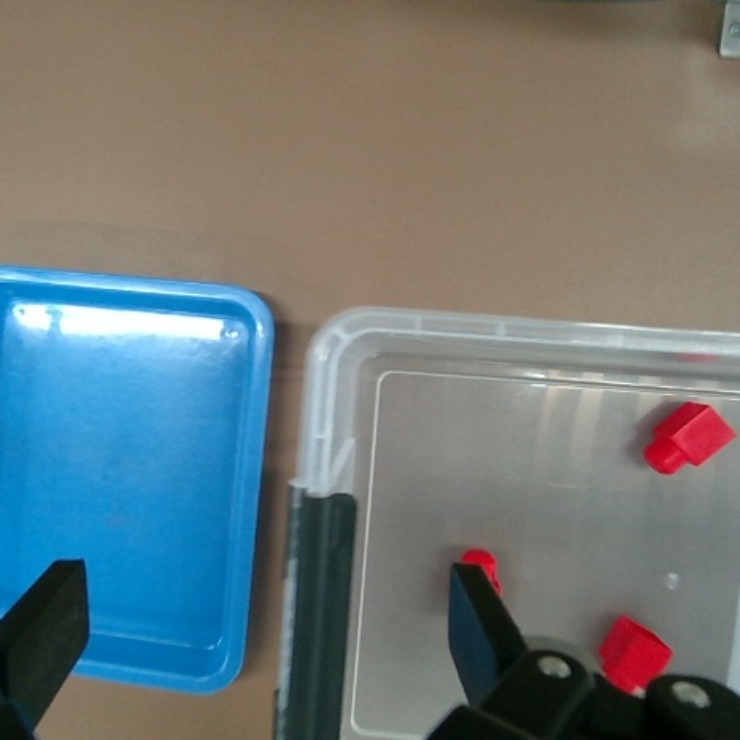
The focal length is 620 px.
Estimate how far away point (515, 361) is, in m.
0.491
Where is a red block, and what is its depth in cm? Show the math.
Position in the image: (694, 431)
Edges: (653, 468), (717, 413)
Size in pixels = sqrt((717 - 653)**2 + (468 - 413)**2) = 84 px
True size ~ 6.0 cm
Distance from the camera = focal length * true size / size in pixels = 620 * 6.0 / 84 = 44.3 cm
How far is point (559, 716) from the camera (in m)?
0.092
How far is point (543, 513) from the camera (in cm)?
49.5
